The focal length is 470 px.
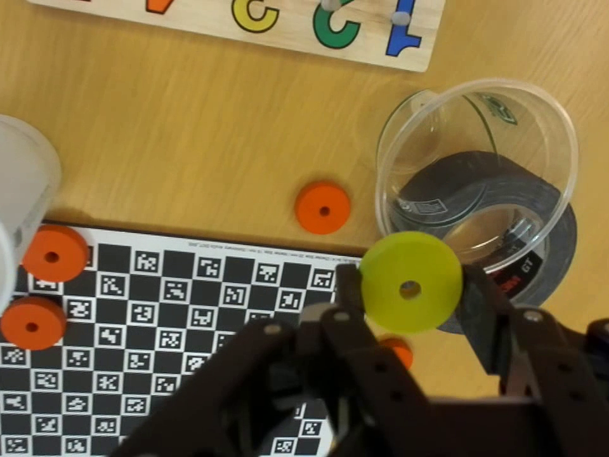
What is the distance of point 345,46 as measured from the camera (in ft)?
0.87

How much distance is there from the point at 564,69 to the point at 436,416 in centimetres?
29.8

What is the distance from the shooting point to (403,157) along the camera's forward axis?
309 mm

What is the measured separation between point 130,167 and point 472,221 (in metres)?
0.24

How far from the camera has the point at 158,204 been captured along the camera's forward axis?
303mm

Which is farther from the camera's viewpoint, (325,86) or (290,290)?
(290,290)

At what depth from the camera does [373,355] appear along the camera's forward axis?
0.10m

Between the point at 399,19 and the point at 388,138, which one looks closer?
the point at 399,19

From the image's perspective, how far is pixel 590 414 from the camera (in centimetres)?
8.0

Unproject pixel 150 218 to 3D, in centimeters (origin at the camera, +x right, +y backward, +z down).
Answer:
(-9.9, -30.6, -0.6)

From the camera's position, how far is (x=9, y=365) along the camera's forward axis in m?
0.33

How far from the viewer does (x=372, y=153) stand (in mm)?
307

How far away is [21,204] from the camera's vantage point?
215 mm

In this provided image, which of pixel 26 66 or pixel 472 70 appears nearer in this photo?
pixel 26 66

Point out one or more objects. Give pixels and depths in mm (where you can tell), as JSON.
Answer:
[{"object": "checkered board", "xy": [122, 367], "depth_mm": 338}, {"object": "yellow ring", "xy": [405, 265]}, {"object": "desk", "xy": [203, 127], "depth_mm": 285}]

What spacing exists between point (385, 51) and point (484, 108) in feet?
0.27

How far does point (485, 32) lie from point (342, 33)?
94 mm

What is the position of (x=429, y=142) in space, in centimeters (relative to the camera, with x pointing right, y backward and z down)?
(8.4, -30.8, -5.8)
